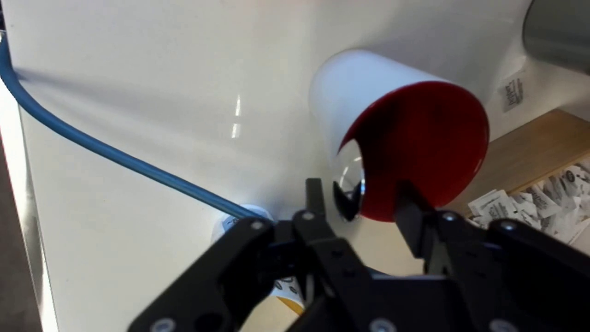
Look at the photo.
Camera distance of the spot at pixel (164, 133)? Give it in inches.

10.7 inches.

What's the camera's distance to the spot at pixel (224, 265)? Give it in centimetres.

9.7 centimetres.

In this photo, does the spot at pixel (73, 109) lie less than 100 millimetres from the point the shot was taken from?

No.

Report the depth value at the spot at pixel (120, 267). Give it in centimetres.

33.4 centimetres.

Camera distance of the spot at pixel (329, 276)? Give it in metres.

0.087 metres.

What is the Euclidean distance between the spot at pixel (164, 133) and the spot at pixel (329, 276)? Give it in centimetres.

22.4 centimetres.

